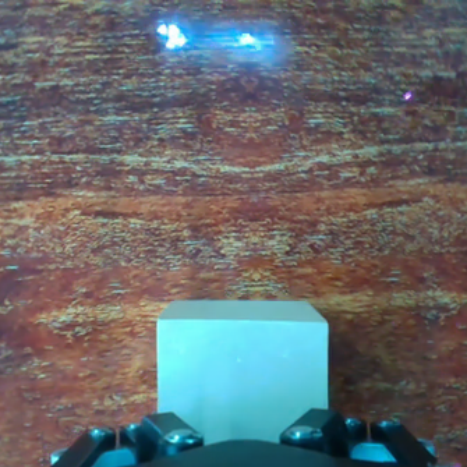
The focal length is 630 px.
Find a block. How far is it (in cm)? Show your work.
Location: (241, 347)
Opposite edges: (158, 372), (326, 372)
Apparent size = 326 - 158 = 168 px
True size: about 4.7 cm
Distance = focal length * true size / apparent size = 630 * 4.7 / 168 = 17.6 cm
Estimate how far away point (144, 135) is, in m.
0.277
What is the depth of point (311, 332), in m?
0.176
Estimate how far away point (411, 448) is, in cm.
14.1
